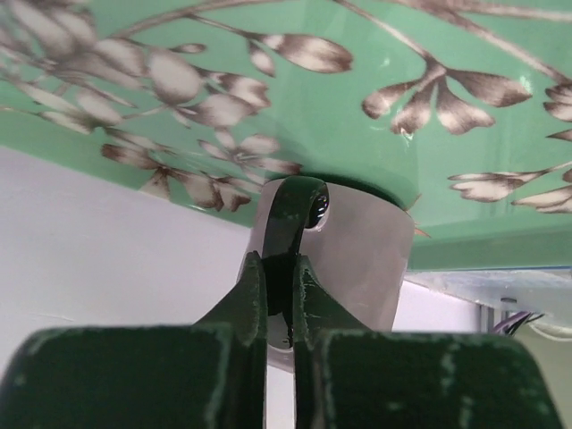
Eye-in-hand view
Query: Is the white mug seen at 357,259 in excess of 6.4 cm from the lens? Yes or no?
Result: yes
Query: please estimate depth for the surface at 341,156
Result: The camera is 14.9 cm from the surface at 341,156.
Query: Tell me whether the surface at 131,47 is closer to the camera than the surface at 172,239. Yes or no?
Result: yes
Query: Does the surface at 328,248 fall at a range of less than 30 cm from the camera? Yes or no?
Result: yes
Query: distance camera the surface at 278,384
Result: Around 8.6 cm.
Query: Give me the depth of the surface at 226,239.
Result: I'd estimate 31.2 cm.
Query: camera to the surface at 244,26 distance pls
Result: It's roughly 9.1 cm from the lens.
